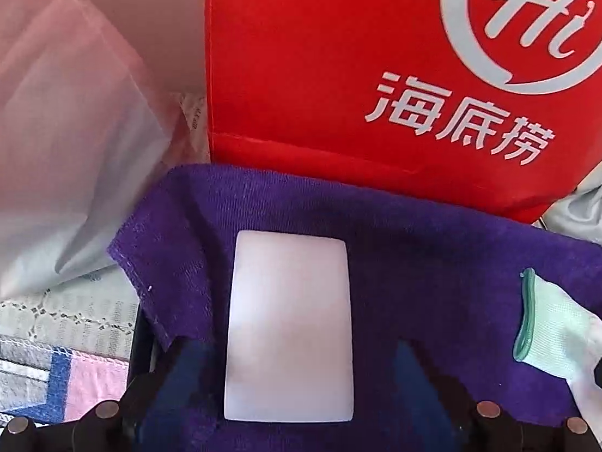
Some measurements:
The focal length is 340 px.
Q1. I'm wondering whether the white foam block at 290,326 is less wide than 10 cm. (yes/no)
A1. yes

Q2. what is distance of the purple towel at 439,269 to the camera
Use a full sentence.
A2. In camera coordinates, the purple towel at 439,269 has a depth of 18.7 cm.

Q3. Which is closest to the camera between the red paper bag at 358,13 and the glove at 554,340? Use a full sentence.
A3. Of the two, the red paper bag at 358,13 and the glove at 554,340, the one nearest the camera is the red paper bag.

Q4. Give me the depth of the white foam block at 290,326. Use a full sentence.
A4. From the lens, the white foam block at 290,326 is about 13.0 cm away.

